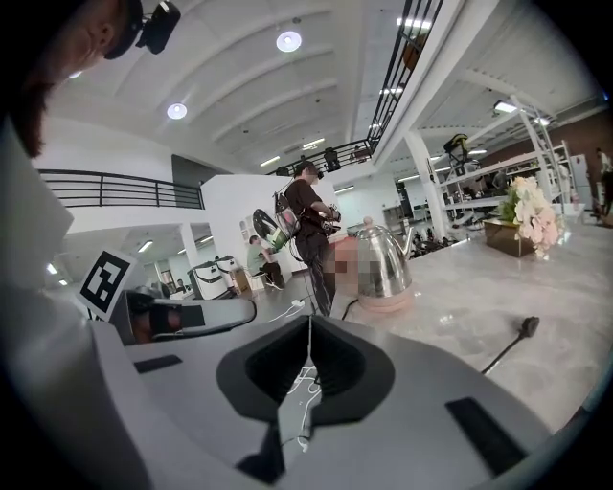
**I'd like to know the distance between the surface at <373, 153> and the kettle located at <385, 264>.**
5.29 metres

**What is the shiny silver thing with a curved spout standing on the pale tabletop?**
A metal kettle

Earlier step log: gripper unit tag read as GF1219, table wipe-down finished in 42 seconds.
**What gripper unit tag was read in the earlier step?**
The gripper unit tag was read as GF1219.

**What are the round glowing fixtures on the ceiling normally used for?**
Lighting the room

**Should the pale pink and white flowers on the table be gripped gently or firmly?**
Gently

